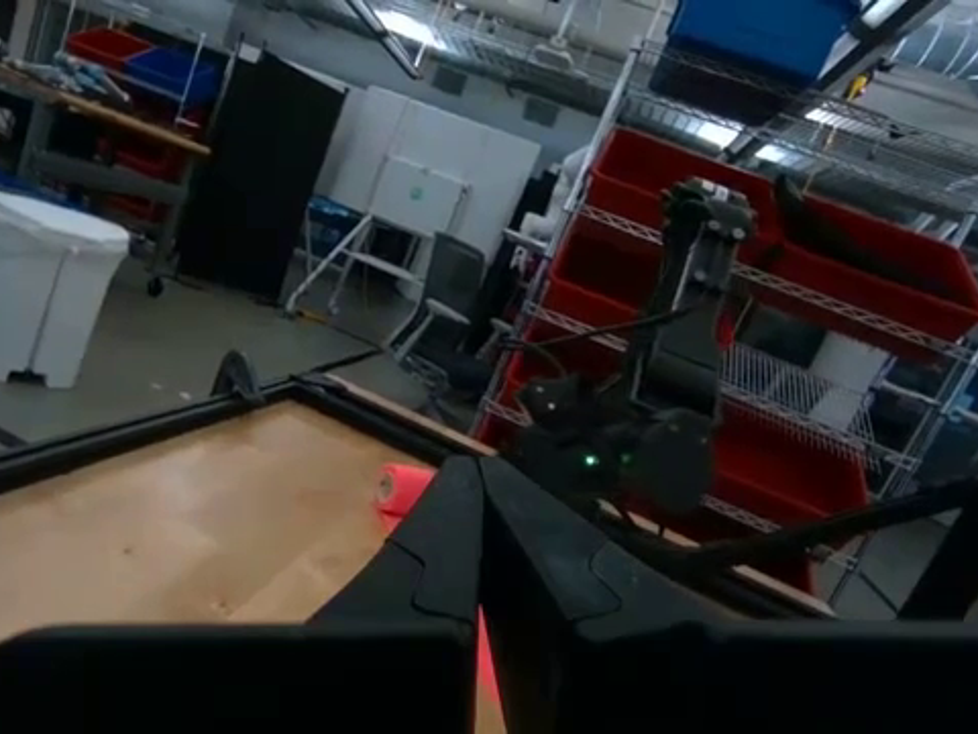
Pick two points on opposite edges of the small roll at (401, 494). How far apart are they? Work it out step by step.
Real size ≈ 4.6 cm
Endpoints: (396, 514), (410, 465)
Size in the image = sqrt((410 - 396)^2 + (514 - 465)^2) = 51 px
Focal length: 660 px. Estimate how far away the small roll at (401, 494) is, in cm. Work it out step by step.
Depth = focal length * real size / size in the image = 660 * 4.6 / 51 = 59.5 cm
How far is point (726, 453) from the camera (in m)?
2.028
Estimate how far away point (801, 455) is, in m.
2.060
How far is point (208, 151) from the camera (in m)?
4.010
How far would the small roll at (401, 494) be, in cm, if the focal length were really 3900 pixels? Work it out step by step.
Depth = focal length * real size / size in the image = 3900 * 4.6 / 51 = 351.8 cm
